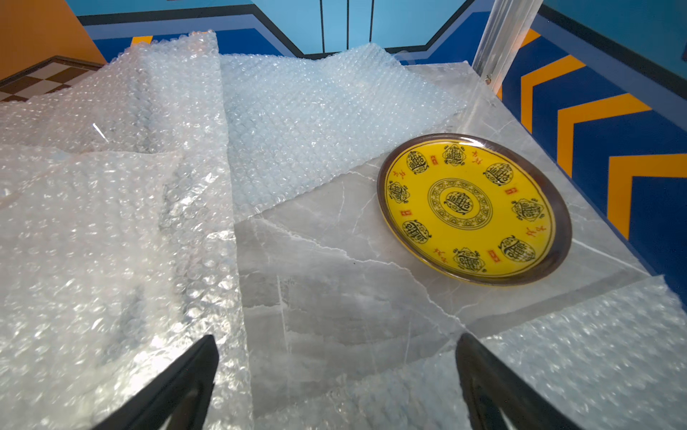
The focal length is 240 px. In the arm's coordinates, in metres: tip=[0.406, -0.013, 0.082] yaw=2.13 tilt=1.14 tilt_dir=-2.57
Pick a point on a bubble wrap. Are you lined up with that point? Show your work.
Bubble wrap: pixel (111, 223)
Where the gripper would land if lowered vertically: (340, 373)
Gap right in the picture ≈ -0.158 m
Gap up in the picture ≈ 0.076 m
Picture right, in the arm's axes = (cos(yaw), sin(yaw)) = (cos(2.13), sin(2.13)) = (-0.531, 0.848)
Picture up, in the arm's axes = (-sin(yaw), cos(yaw)) = (-0.848, -0.531)
Move = gap right · picture right + gap up · picture up = -0.158 · (-0.531, 0.848) + 0.076 · (-0.848, -0.531) = (0.019, -0.174) m
New position = tip + move = (0.406, -0.013) + (0.019, -0.174) = (0.425, -0.187) m
Length of the move = √(0.019² + (-0.174)²) = 0.175 m
Lined up (within 0.02 m)? 0.175 ≥ 0.02, so no
